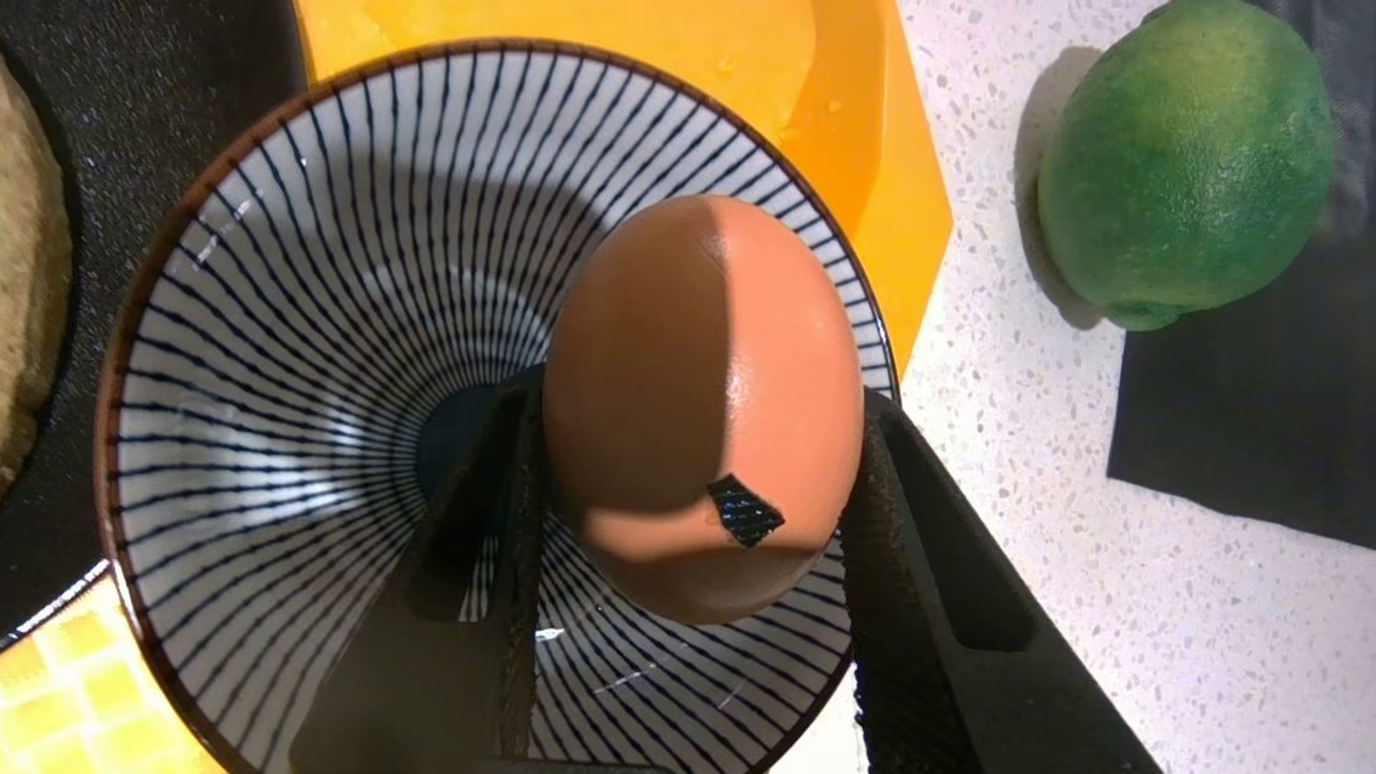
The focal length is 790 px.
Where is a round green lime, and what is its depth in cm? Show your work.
Position in the image: (1187, 159)
Edges: (1082, 79), (1297, 253)
Apparent size = √((1297 − 1082)² + (253 − 79)²) = 277 px
Physical size ≈ 6.9 cm
Depth = focal length × physical size ÷ apparent size = 790 × 6.9 ÷ 277 = 19.7 cm
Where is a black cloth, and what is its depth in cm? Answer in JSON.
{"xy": [1247, 411], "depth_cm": 26.4}
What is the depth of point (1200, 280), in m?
0.196
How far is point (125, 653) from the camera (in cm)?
13.5
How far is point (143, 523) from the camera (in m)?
0.086
